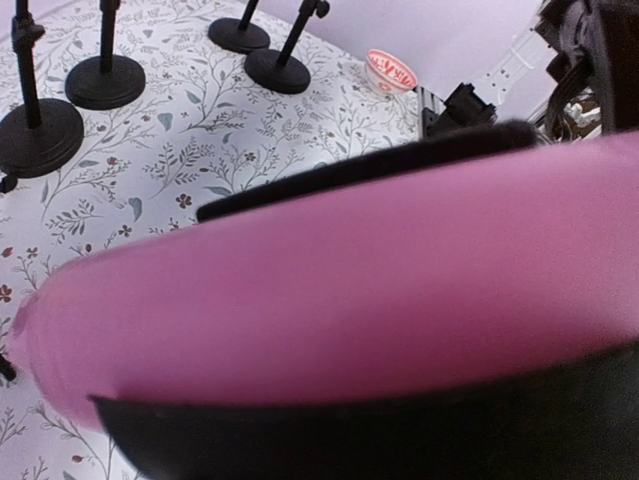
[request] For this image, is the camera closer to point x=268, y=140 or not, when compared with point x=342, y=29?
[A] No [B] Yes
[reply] [B] Yes
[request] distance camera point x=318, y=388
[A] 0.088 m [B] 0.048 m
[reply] [B] 0.048 m
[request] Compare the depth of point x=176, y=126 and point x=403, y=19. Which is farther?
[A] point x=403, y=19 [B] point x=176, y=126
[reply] [A] point x=403, y=19
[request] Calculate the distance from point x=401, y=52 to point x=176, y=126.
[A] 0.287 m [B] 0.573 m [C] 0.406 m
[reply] [B] 0.573 m
